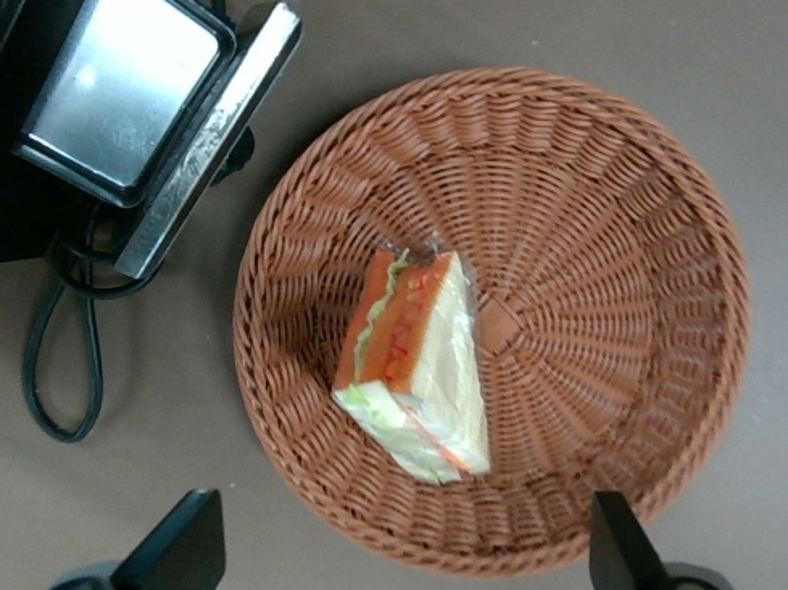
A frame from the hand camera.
**Question:** Can I get the width of the round reddish-brown wicker basket? Give it in centimeters.
**Answer:** 29.0cm wide.

**Question:** What is the true 3D distance from the sandwich seen at (406, 382) to the round reddish-brown wicker basket seen at (592, 228)? Give it in centimeters.
**Answer:** 17.3cm

**Question:** Which has the larger distance to the camera, the round reddish-brown wicker basket or the sandwich?
**Answer:** The round reddish-brown wicker basket is more distant.

